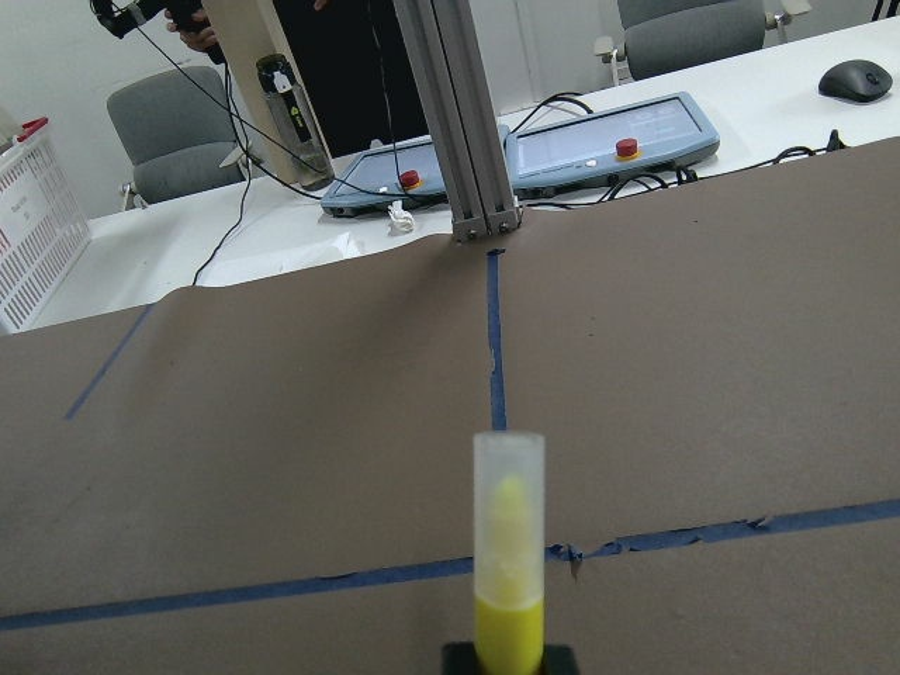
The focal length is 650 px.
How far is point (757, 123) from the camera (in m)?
0.954
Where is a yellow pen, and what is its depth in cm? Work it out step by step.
Pixel: (508, 456)
Opposite edges: (474, 553), (543, 553)
Apparent size = 543 - 474 = 69 px
Physical size ≈ 1.5 cm
Distance = focal length * physical size / apparent size = 650 * 1.5 / 69 = 14.1 cm
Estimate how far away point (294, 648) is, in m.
0.345
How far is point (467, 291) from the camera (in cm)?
58.9
